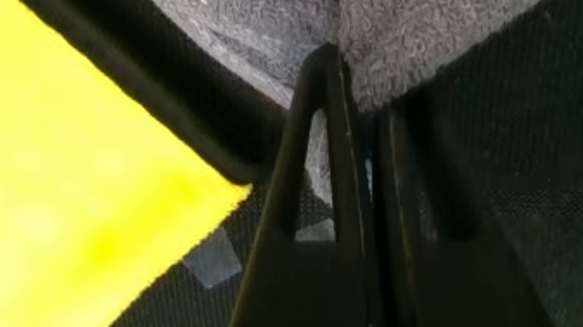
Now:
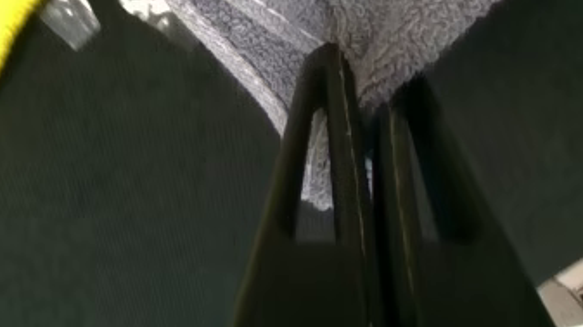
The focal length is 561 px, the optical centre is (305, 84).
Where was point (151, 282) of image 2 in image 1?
out of view
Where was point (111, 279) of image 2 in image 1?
out of view
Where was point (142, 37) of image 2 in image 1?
hidden
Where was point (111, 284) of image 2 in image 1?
out of view
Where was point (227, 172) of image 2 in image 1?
out of view
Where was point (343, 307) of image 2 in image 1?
on the gripper
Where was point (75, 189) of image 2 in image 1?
out of view
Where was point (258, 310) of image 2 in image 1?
on the gripper
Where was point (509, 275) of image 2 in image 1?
on the gripper
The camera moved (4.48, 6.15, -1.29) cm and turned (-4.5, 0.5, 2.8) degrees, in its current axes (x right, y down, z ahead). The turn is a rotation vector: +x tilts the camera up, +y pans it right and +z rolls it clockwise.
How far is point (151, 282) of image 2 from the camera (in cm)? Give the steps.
Same point in image 1: out of view, so can't triangulate
Estimated depth ≈ 22.9 cm
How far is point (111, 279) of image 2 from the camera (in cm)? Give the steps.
Same point in image 1: out of view, so can't triangulate
Estimated depth ≈ 23.0 cm
